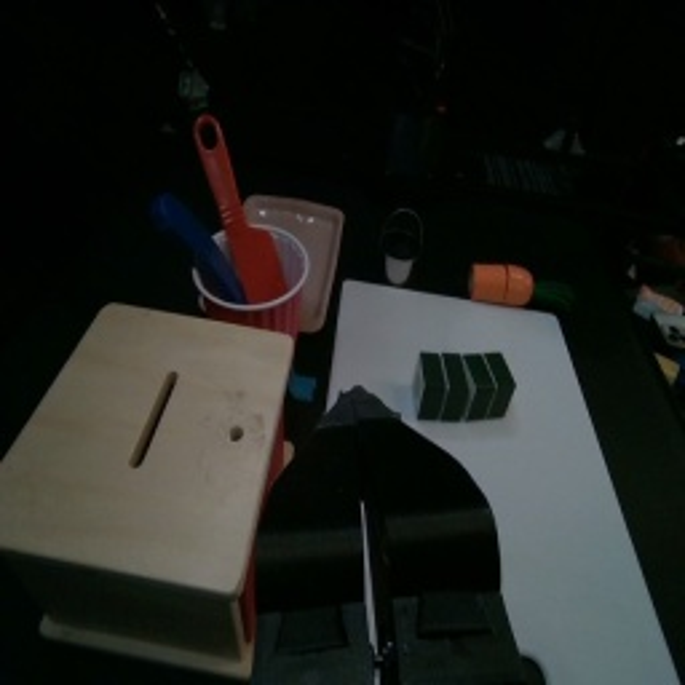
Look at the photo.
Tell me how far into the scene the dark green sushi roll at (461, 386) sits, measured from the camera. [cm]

Estimated at 33.1 centimeters.

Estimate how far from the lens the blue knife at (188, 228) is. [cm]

Somewhere near 28.7 centimeters.

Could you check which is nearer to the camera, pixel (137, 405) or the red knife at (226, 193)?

Pixel (137, 405) is closer to the camera.

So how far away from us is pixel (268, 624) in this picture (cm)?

Roughly 7.2 centimeters from the viewpoint.

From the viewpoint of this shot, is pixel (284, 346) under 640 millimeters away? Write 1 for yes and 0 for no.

1

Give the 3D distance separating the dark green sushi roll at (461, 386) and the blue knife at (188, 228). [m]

Roughly 0.224 meters.

